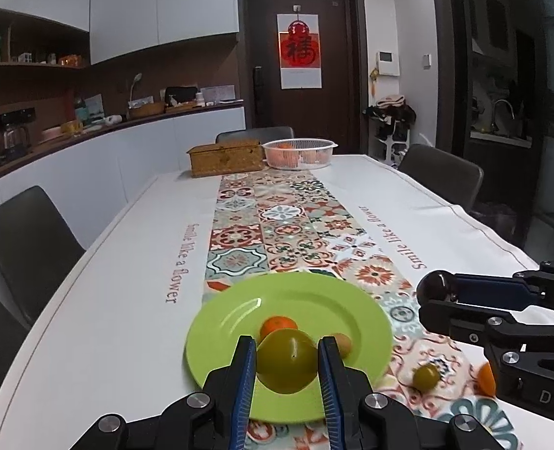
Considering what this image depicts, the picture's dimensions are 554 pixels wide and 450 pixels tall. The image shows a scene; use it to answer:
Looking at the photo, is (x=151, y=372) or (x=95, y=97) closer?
(x=151, y=372)

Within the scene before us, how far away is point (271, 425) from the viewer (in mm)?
217

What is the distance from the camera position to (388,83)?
7.001ft

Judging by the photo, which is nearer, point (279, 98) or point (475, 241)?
point (475, 241)

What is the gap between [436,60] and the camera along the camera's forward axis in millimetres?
1580

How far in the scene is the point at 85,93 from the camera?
1.820m

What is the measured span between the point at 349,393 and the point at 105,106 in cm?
247.0

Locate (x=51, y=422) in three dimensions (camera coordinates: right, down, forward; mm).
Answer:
(-251, 199, 199)

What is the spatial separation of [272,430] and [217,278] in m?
0.261

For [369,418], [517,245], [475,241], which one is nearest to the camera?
[369,418]

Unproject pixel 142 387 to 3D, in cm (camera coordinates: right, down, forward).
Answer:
(-14.4, 16.5, 25.8)

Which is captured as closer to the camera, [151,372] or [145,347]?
[151,372]

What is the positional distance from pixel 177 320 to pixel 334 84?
2415 millimetres

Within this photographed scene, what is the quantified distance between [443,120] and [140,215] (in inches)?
73.34

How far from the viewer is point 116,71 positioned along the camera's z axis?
1809 millimetres

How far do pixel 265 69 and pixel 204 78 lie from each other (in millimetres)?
509

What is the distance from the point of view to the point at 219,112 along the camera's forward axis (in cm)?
185.5

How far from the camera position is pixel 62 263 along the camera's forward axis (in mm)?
874

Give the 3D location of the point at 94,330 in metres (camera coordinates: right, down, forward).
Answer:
(-0.257, 0.137, 0.341)

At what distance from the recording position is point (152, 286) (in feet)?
1.418

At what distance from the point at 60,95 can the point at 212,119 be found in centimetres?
120.4

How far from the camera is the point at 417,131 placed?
199.3cm

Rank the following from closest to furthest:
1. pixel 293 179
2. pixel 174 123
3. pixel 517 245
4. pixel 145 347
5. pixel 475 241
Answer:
pixel 145 347
pixel 475 241
pixel 293 179
pixel 517 245
pixel 174 123
